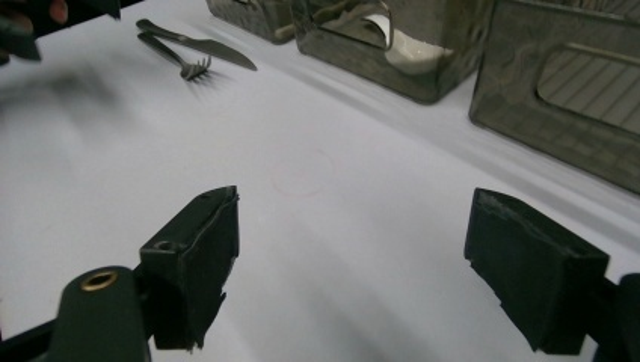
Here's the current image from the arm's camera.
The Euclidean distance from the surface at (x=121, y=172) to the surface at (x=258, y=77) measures 5.3 inches.
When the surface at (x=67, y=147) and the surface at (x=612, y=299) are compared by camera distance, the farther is the surface at (x=67, y=147).
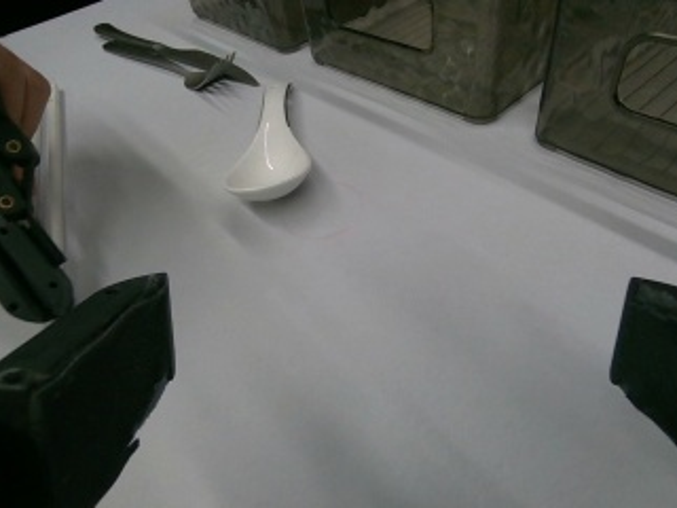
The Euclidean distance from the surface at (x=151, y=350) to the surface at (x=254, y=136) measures 7.4 inches.
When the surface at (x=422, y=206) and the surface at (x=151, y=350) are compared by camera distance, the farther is the surface at (x=422, y=206).
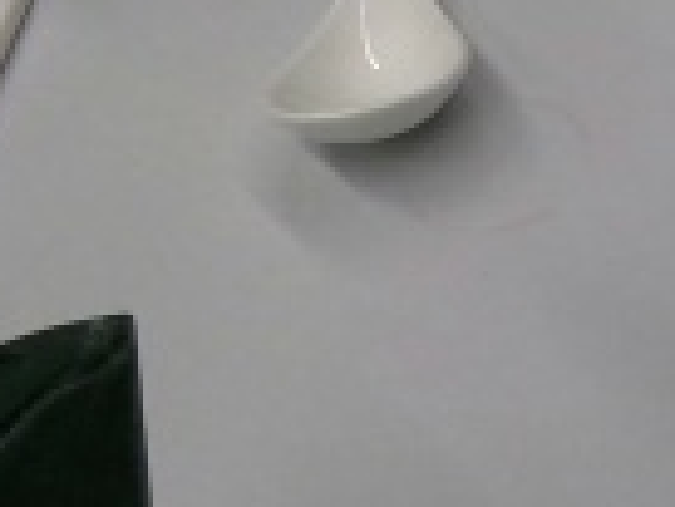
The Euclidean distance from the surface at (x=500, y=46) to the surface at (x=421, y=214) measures 2.1 inches.
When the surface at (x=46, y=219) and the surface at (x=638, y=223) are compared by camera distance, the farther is the surface at (x=46, y=219).
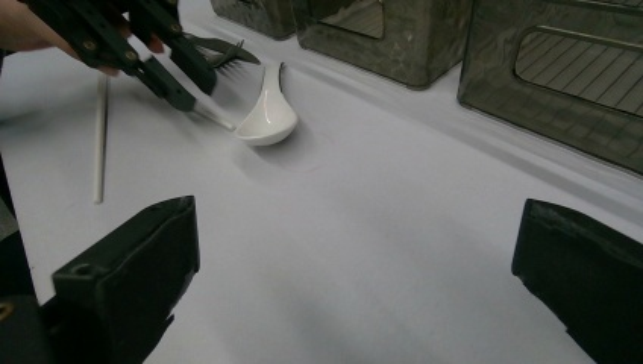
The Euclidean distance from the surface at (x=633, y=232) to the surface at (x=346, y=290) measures 5.2 inches.
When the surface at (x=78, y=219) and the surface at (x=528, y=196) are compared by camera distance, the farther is the surface at (x=78, y=219).
